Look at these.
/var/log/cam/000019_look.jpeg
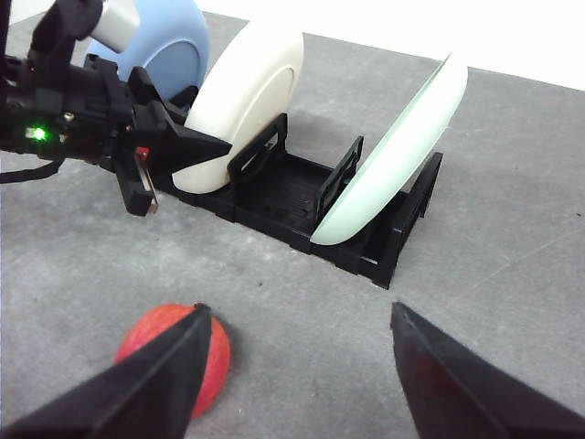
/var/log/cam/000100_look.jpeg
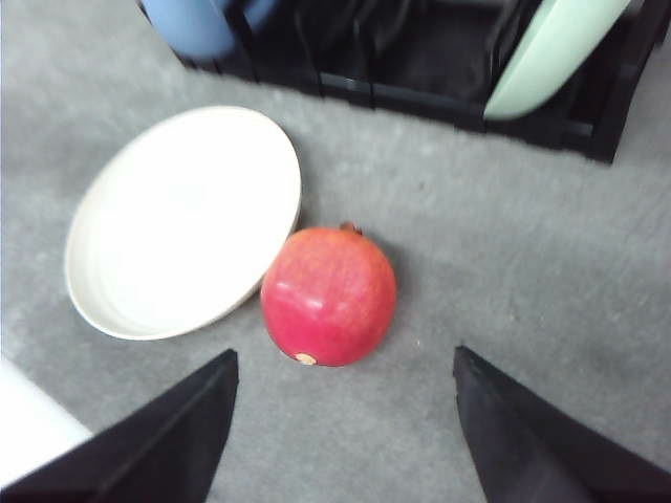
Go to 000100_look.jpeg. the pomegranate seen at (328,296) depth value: 9.4 in
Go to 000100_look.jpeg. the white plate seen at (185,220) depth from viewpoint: 15.3 in
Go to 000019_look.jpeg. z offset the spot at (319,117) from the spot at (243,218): 5.8 in
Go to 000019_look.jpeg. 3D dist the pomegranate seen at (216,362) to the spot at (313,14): 26.1 in
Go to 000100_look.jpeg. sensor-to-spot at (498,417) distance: 3.7 in
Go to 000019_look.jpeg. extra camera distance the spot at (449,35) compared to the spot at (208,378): 15.3 in
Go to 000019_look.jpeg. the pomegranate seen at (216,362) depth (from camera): 11.0 in
